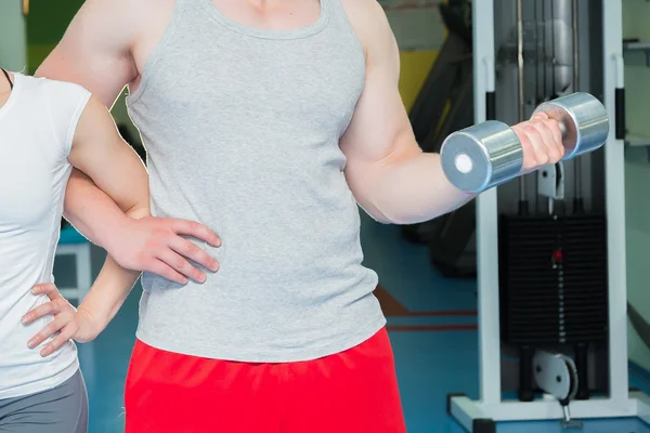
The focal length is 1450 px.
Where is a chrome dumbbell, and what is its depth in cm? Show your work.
Pixel: (505, 151)
Endpoints: (442, 168), (607, 114)
Size in the image = √((607 - 442)² + (168 - 114)²) = 174 px
Real size ≈ 25.0 cm
Depth = focal length × real size / size in the image = 1450 × 25.0 / 174 = 208.3 cm
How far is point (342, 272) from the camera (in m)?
2.305
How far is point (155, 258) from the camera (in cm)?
228.0
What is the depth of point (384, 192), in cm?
245.6
